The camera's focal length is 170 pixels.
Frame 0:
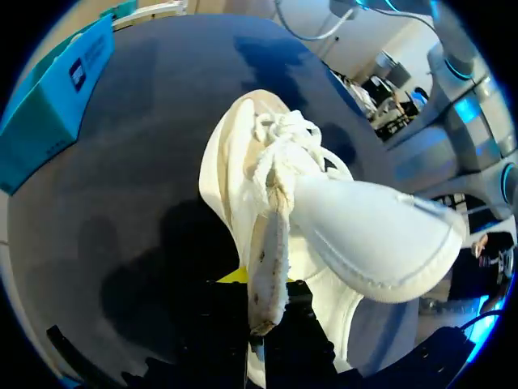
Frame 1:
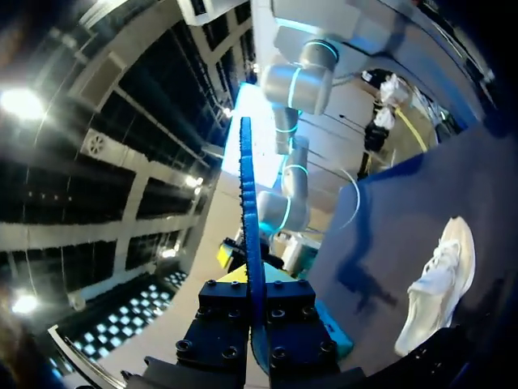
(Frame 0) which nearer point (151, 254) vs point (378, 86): Point (151, 254).
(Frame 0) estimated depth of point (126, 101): 183 millimetres.
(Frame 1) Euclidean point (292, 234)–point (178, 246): 6228 millimetres.
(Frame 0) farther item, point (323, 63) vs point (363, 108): Point (363, 108).
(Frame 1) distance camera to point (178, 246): 6650 millimetres.
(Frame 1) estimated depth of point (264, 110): 1509 millimetres.
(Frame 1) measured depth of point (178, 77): 3627 millimetres.
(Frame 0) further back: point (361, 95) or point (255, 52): Point (361, 95).
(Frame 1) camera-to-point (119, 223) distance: 3611 millimetres.
